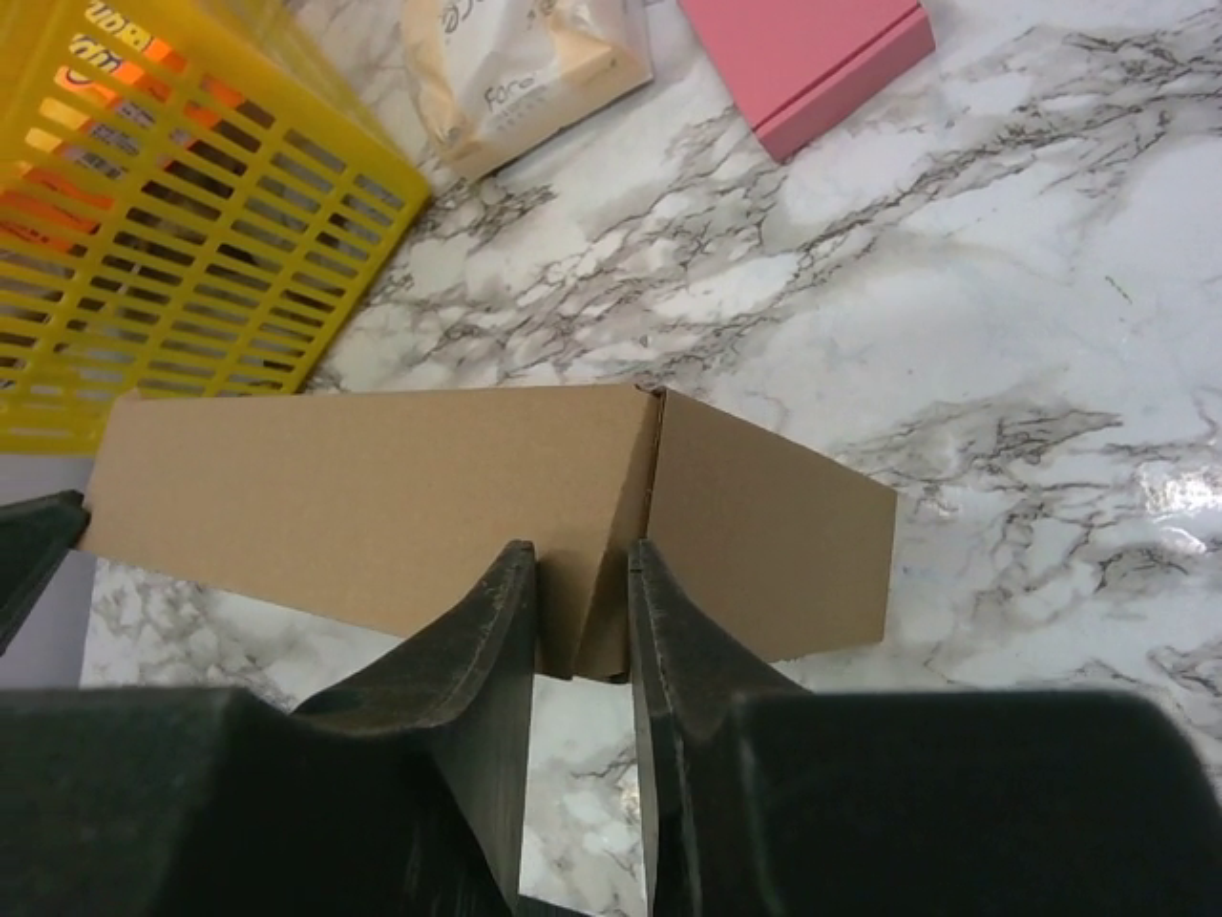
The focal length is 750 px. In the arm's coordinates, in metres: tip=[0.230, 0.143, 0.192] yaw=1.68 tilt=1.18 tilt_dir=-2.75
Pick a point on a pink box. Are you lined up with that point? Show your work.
Pink box: at (799, 62)
Going straight down, the gripper lands at: (585, 561)
Offset right in the picture ≈ 0.000 m
Offset up in the picture ≈ 0.229 m
Picture right, in the arm's axes = (cos(yaw), sin(yaw)) = (cos(1.68), sin(1.68)) = (-0.109, 0.994)
Picture up, in the arm's axes = (-sin(yaw), cos(yaw)) = (-0.994, -0.109)
Move = offset right × picture right + offset up × picture up = 0.000 × (-0.109, 0.994) + 0.229 × (-0.994, -0.109) = (-0.228, -0.025) m
Goal = tip + move = (0.230, 0.143) + (-0.228, -0.025) = (0.002, 0.118) m
Distance to move = √((-0.228)² + (-0.025)²) = 0.229 m
Lined up (within 0.02 m)? 0.229 ≥ 0.02, so no
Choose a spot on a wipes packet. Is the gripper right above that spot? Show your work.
Wipes packet: at (506, 71)
Going straight down, the gripper lands at: (585, 561)
Offset right in the picture ≈ -0.149 m
Offset up in the picture ≈ 0.278 m
Picture right, in the arm's axes = (cos(yaw), sin(yaw)) = (cos(1.68), sin(1.68)) = (-0.109, 0.994)
Picture up, in the arm's axes = (-sin(yaw), cos(yaw)) = (-0.994, -0.109)
Move = offset right × picture right + offset up × picture up = -0.149 × (-0.109, 0.994) + 0.278 × (-0.994, -0.109) = (-0.260, -0.178) m
Goal = tip + move = (0.230, 0.143) + (-0.260, -0.178) = (-0.030, -0.035) m
Distance to move = √((-0.260)² + (-0.178)²) = 0.315 m
Lined up (within 0.02 m)? 0.315 ≥ 0.02, so no
